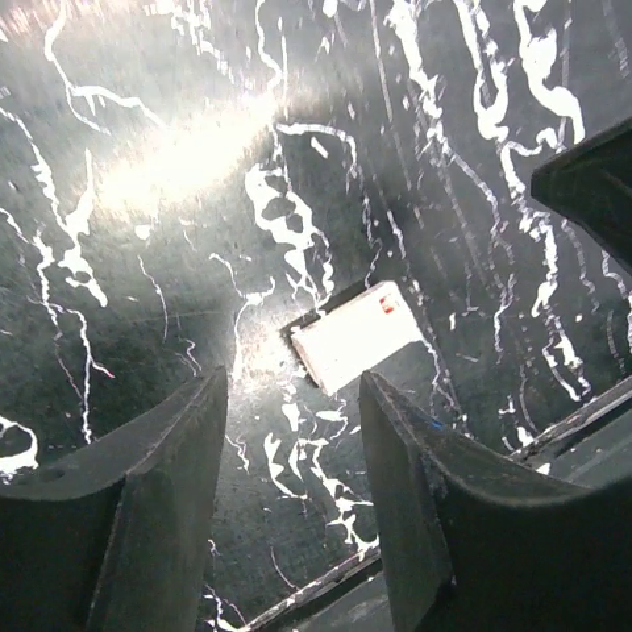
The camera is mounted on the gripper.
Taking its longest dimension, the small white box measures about 5.6 cm.
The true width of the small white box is 3.2 cm.
